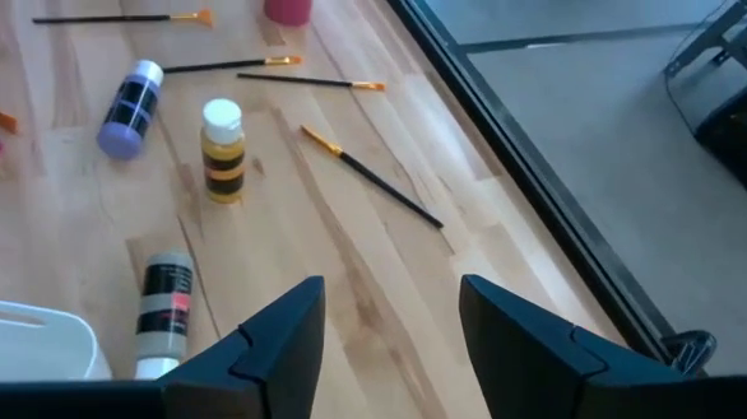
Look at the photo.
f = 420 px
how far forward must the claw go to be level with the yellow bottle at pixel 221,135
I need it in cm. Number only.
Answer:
21.2
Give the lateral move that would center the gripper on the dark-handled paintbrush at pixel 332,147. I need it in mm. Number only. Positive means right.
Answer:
-43
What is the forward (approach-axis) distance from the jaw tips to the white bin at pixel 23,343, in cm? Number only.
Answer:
12.4
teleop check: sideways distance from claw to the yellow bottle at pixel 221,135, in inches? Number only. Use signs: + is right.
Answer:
-4.5
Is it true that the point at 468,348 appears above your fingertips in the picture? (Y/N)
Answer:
N
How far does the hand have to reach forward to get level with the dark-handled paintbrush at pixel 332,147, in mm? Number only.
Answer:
338
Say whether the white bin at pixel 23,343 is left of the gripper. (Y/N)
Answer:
Y
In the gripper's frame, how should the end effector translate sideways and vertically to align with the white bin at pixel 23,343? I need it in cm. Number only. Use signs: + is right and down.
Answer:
[-22.9, 10.8]
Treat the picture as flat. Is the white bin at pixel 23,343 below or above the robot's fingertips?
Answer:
below
